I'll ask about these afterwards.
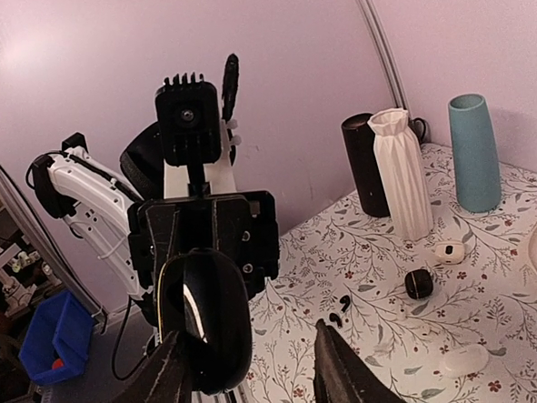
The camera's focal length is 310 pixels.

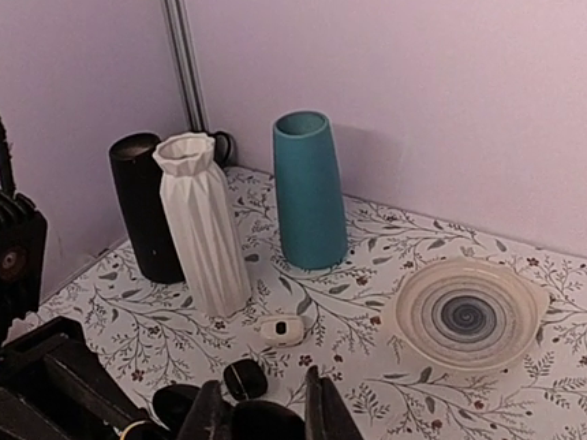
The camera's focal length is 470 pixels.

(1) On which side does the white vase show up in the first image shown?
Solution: Right.
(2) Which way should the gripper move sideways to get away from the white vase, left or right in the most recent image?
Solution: Right.
